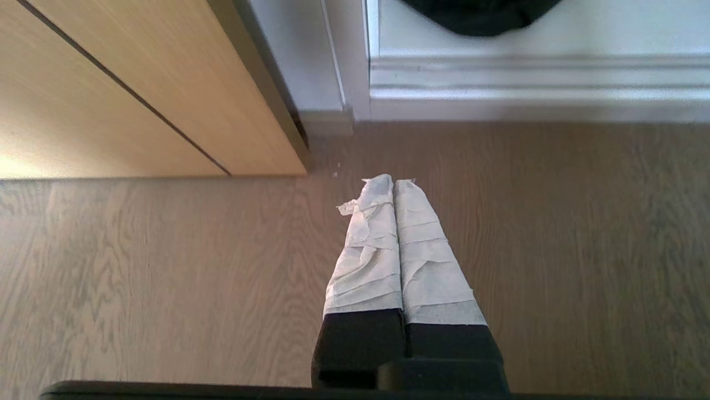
Along the camera's viewing axis, the surface at (523,67) is 66.8 cm out.
The z-distance from the camera to the wooden panel at (138,89) is 42.6 cm.
The surface at (47,298) sits 68.0 cm from the camera.
A straight line from the wooden panel at (138,89) to the surface at (486,232) would be 58.2 cm long.
As the crow flies, the surface at (675,210) to the surface at (268,138) is 72.9 cm.
Checking the surface at (486,232) against the surface at (268,138), the farther from the camera turns out to be the surface at (486,232).
Measured from the camera, the surface at (312,327) is 63.1 cm away.
The camera is separated from the surface at (675,210) by 64.4 cm.
